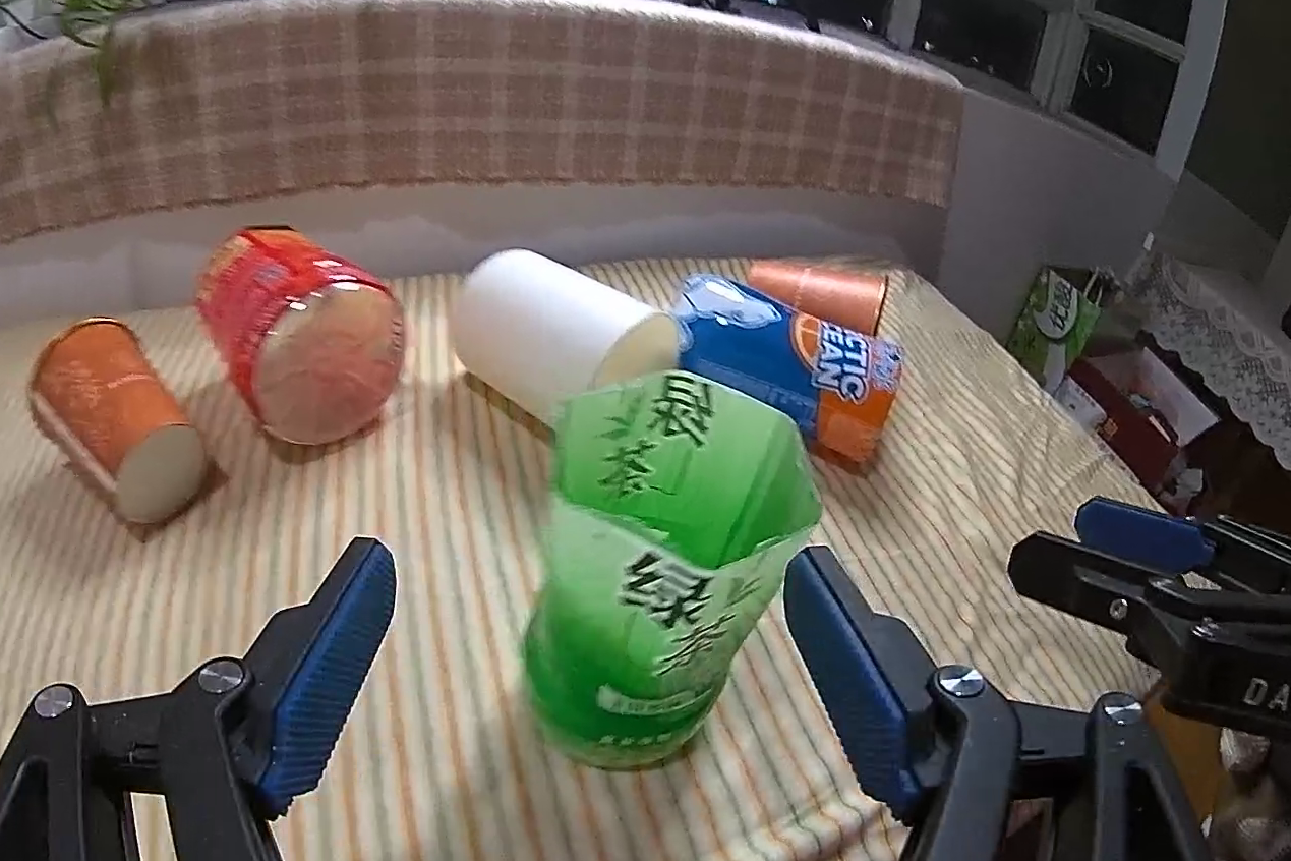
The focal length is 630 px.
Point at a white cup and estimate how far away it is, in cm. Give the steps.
Pixel: (538, 330)
Endpoints: (528, 411), (591, 279)
Apparent size = √((591 - 528)² + (411 - 279)²) = 146 px
True size ≈ 6.9 cm
Depth = focal length × true size / apparent size = 630 × 6.9 / 146 = 29.8 cm
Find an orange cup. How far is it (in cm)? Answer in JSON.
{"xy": [98, 399], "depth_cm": 20.8}
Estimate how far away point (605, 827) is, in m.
0.165
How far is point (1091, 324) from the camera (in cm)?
61.7
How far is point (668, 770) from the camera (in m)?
0.183
